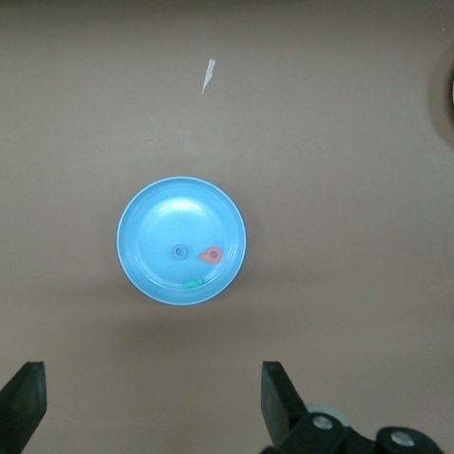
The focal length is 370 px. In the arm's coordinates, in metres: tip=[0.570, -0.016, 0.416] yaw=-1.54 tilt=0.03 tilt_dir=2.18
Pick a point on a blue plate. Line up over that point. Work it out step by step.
Blue plate: at (182, 234)
Where the gripper would land: (178, 242)
Offset right in the image ~ 0.004 m
Offset up in the image ~ 0.014 m
Image right, in the arm's axes = (cos(yaw), sin(yaw)) = (cos(-1.54), sin(-1.54)) = (0.031, -1.000)
Image up, in the arm's axes = (-sin(yaw), cos(yaw)) = (1.000, 0.031)
Move = offset right * image right + offset up * image up = 0.004 * (0.031, -1.000) + 0.014 * (1.000, 0.031) = (0.014, -0.004) m
New position = tip + move = (0.570, -0.016) + (0.014, -0.004) = (0.584, -0.020) m
Length of the move = sqrt(0.014**2 + (-0.004)**2) = 0.015 m
Lined up to begin with (within 0.02 m)? 0.015 < 0.02, so yes
